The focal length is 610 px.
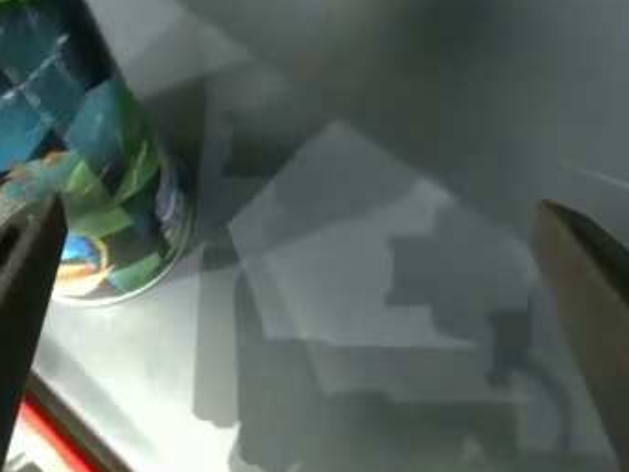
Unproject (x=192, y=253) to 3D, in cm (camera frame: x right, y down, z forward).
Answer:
(-4.6, 0.7, 22.5)

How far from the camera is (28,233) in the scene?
102 mm

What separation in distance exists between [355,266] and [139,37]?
13.7 centimetres

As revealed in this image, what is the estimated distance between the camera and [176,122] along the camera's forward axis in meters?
0.243

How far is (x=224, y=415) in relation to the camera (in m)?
0.205

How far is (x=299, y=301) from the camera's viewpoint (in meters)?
0.217

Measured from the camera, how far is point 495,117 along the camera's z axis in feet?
0.791

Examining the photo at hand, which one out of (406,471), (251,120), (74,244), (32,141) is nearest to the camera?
(32,141)

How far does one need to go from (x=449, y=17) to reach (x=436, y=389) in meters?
0.151

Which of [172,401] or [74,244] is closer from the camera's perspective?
[74,244]

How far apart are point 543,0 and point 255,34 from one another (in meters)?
0.120

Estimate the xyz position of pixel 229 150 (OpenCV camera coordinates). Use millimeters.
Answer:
(-34, -34, 238)

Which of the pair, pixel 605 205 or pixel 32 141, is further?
pixel 605 205

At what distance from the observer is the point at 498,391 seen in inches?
8.19

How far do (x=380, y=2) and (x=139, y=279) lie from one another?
0.154 m

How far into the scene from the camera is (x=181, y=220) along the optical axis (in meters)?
0.206

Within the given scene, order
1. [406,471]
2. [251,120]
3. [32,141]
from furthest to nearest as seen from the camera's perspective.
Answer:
[251,120] > [406,471] > [32,141]

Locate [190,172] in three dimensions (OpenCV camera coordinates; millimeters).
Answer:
(-49, -25, 235)

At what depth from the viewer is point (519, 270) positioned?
0.222 m

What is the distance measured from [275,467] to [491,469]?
0.070 meters

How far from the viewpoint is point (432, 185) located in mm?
232

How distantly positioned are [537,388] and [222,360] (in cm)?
10.7
